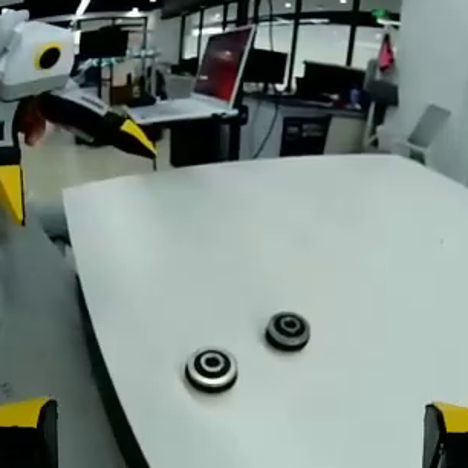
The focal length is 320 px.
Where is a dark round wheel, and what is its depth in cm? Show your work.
Location: (213, 369)
Endpoints: (185, 370), (236, 370)
Apparent size = 236 - 185 = 51 px
Physical size: about 4.2 cm
Depth = focal length * physical size / apparent size = 320 * 4.2 / 51 = 26.4 cm
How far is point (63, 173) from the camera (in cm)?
249.2
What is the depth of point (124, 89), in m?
3.58
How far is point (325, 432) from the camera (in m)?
0.23
